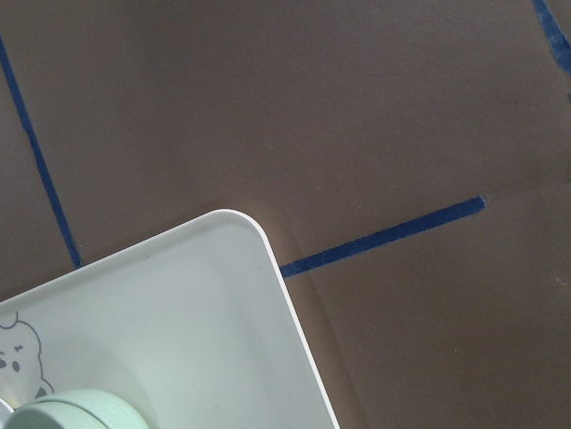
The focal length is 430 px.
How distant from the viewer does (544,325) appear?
275 millimetres

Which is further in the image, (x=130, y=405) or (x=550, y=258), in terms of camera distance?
(x=130, y=405)

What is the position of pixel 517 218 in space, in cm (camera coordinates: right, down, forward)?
(14.9, 0.3, 27.5)

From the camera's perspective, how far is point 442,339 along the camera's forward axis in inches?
11.58

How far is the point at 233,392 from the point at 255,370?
0.03 m

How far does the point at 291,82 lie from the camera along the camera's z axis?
31.3cm

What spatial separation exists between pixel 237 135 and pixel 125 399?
0.25m

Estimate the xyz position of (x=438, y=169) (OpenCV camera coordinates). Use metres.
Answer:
(0.102, -0.030, 0.287)

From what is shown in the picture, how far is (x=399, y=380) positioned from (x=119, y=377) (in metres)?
0.24

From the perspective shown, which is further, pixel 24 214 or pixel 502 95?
pixel 24 214

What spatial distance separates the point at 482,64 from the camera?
275mm

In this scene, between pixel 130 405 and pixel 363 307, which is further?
pixel 130 405

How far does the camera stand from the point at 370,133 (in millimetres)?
299

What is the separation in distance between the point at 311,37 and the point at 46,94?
24.2 cm

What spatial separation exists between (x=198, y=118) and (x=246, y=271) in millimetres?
125

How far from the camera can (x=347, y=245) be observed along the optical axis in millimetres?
309

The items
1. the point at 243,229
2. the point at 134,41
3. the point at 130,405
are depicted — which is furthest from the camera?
the point at 130,405

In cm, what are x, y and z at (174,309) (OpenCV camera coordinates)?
(-9.1, 7.8, 35.4)

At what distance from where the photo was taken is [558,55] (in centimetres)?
26.2

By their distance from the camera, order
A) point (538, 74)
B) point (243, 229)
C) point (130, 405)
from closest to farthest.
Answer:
point (538, 74)
point (243, 229)
point (130, 405)

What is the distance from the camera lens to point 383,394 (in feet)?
1.01

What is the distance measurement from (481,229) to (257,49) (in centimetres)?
20.2

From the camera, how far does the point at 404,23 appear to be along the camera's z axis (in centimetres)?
28.7
